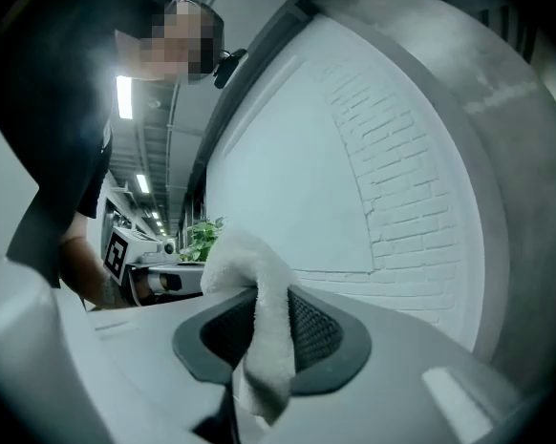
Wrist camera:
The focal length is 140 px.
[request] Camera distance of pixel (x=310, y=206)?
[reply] It's roughly 0.86 metres from the lens.
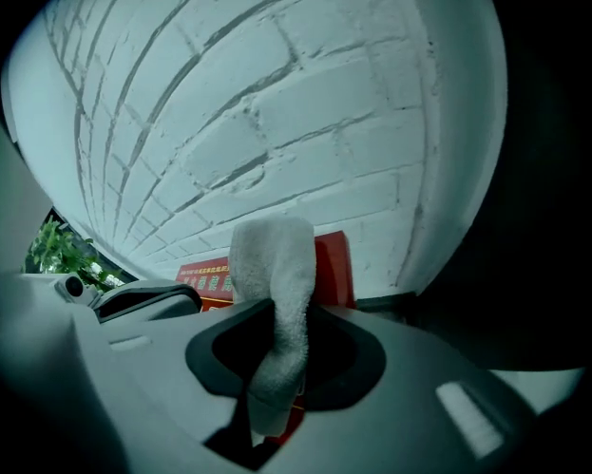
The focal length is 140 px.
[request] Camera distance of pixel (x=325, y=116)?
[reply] It's roughly 0.10 metres from the lens.
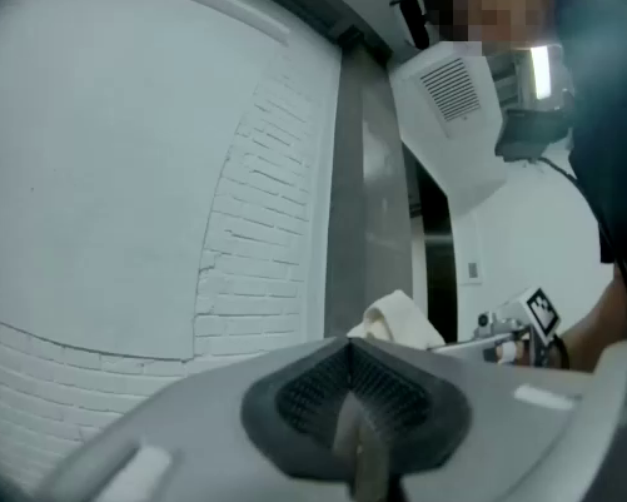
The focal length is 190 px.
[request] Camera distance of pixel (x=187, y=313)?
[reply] It's roughly 0.50 metres from the lens.
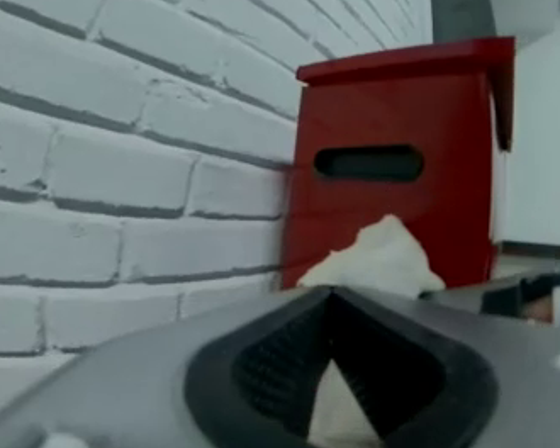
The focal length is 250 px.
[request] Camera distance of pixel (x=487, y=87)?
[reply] It's roughly 0.12 metres from the lens.
